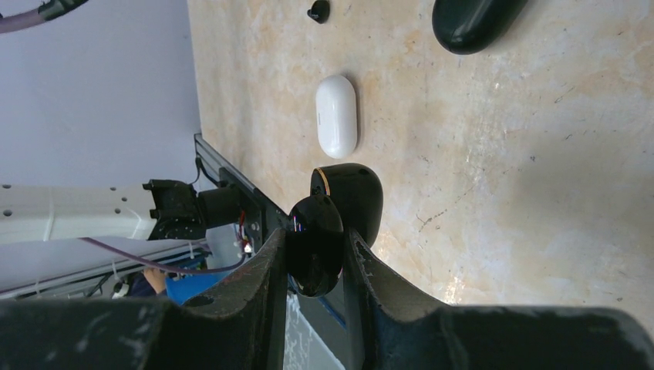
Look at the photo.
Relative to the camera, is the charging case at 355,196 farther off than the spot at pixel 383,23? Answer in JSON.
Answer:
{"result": false}
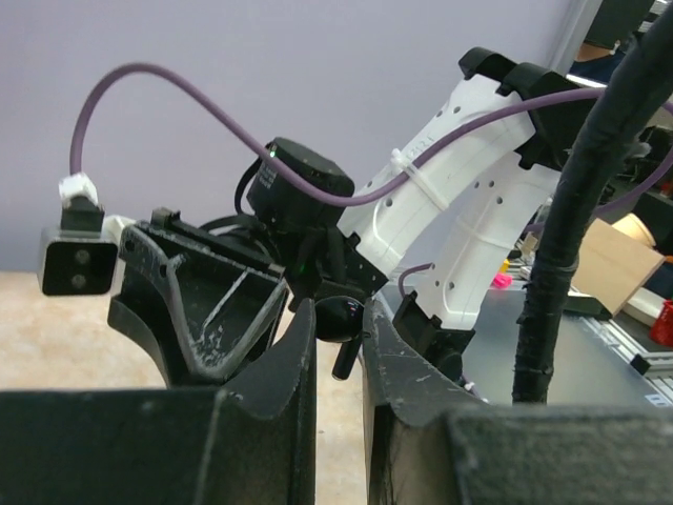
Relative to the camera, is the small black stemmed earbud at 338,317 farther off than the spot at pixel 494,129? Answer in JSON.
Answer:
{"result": false}
